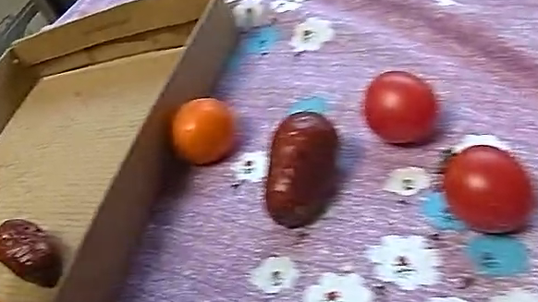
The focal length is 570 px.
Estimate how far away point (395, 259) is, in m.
0.206
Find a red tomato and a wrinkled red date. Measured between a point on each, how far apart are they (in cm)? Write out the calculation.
Red tomato: at (399, 106), depth ≈ 22.5 cm
Wrinkled red date: at (307, 144), depth ≈ 22.2 cm
Difference in the image plane ≈ 4.0 cm
Depth difference = 22.5 − 22.2 = 0.3 cm
Total distance = √(difference in the image plane² + depth difference²) = √(4.0² + 0.3²) = 4.0 cm
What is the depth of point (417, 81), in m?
0.228
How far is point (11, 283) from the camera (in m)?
0.256
